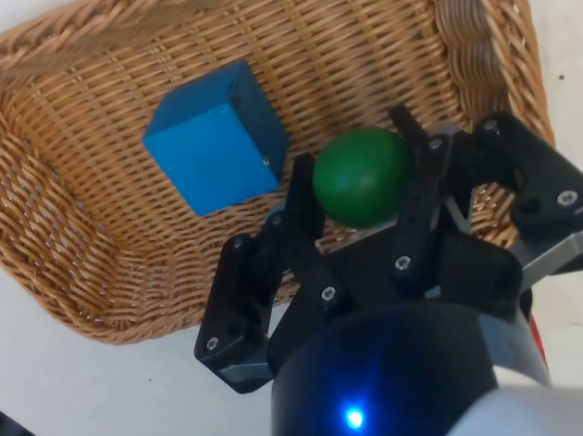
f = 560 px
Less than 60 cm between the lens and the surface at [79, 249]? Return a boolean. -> True
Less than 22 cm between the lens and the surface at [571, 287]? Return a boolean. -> False
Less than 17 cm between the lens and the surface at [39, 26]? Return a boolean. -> False
